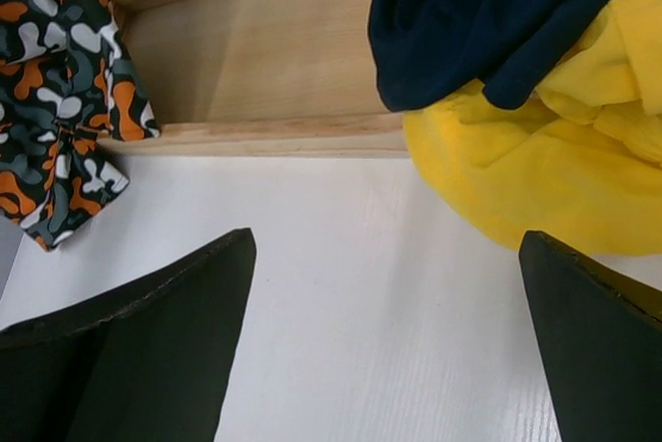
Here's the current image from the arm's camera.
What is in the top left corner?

A camouflage-style patterned cloth

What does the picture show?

A gripper's two dark fingers above a white surface, with colourful fabrics draped over the edge of a wooden tray or box.

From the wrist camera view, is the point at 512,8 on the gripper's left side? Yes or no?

no

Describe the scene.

Two dark gripper fingers reach in over a white surface with a faint grain. Behind them is a shallow light-wood tray or box, with a patterned cloth in orange, white, grey and black draped over its left side. On the right, dark navy and bright yellow fabrics hang over the wooden edge onto the white surface.

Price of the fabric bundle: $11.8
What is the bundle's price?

$11.8

